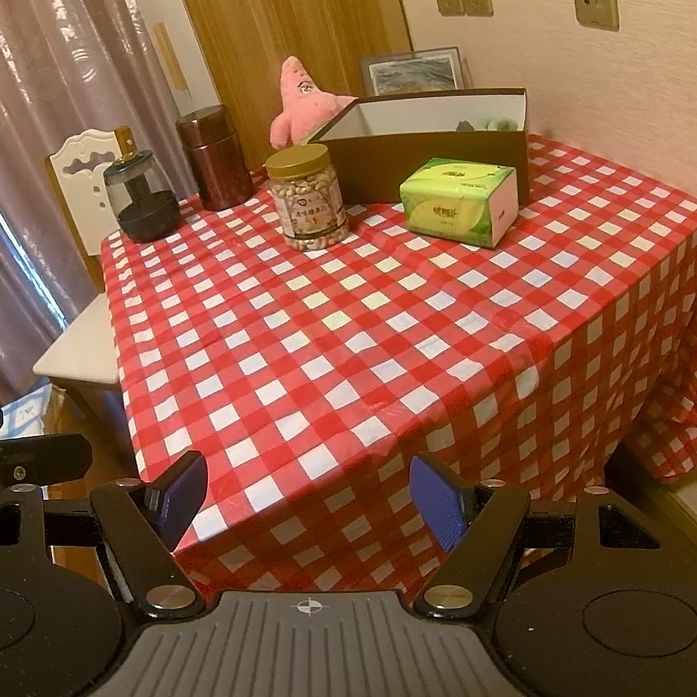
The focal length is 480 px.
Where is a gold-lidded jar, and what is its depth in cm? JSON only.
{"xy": [304, 182], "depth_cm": 62.7}
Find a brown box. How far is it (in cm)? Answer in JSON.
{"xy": [378, 141], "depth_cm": 65.7}
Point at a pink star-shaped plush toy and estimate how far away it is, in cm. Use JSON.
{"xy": [308, 107], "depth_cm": 87.0}
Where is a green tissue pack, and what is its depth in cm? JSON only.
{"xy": [466, 201], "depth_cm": 54.4}
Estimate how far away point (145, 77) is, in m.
1.509
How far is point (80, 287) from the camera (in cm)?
183.4
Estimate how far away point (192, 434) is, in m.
0.472
